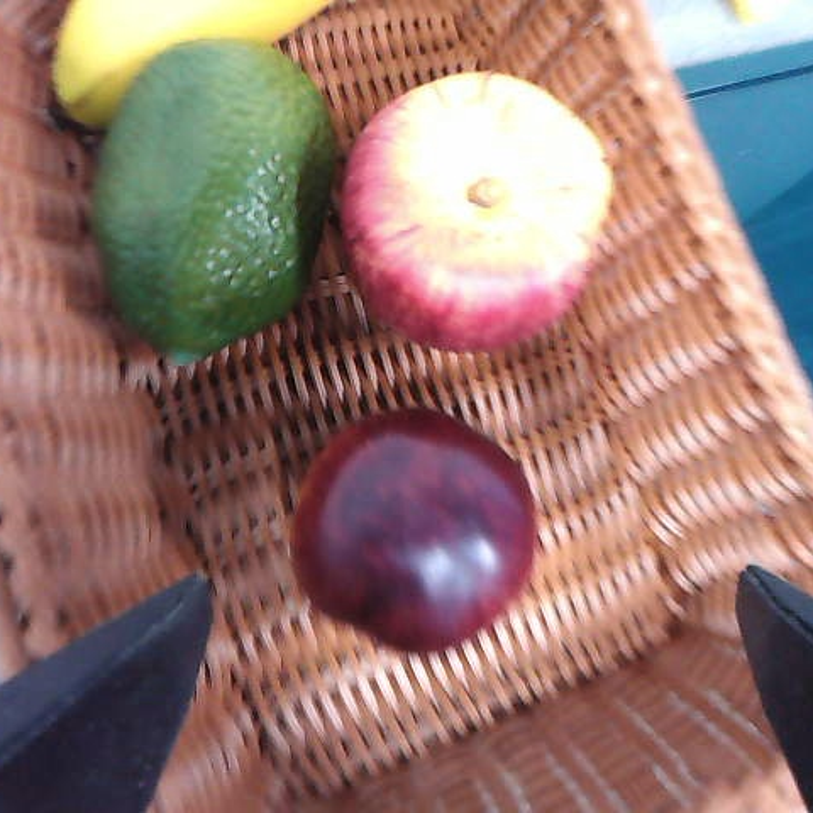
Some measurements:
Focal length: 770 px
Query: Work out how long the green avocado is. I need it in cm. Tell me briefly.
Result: End to end, the green avocado spans about 8.2 cm.
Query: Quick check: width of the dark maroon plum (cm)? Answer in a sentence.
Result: The estimated width of the dark maroon plum is 5.7 cm.
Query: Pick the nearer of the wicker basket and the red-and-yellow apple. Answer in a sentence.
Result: Looking at the wicker basket and the red-and-yellow apple, the camera sits closer to the red-and-yellow apple.
